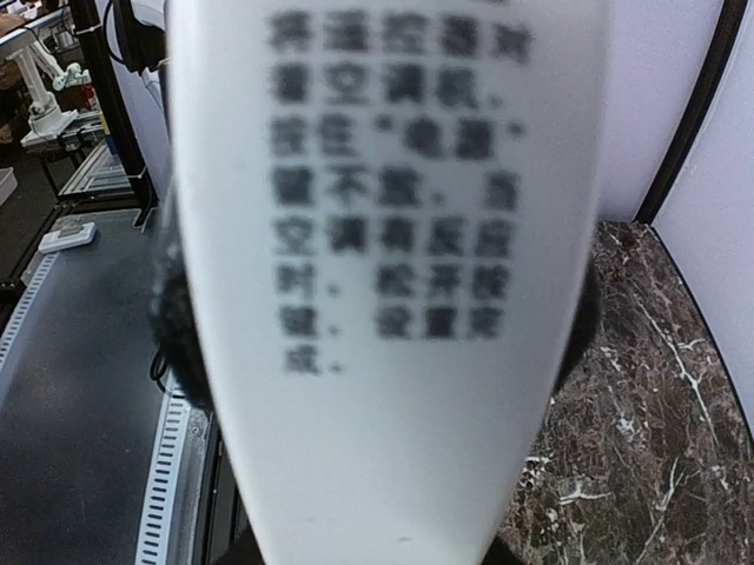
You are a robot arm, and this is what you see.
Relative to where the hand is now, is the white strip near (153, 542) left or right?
Left
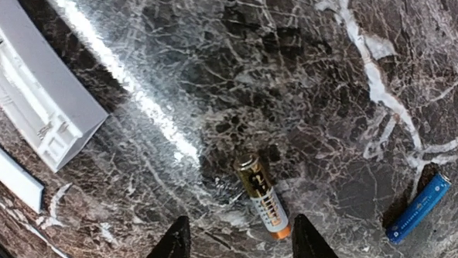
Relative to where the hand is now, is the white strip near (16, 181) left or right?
Left
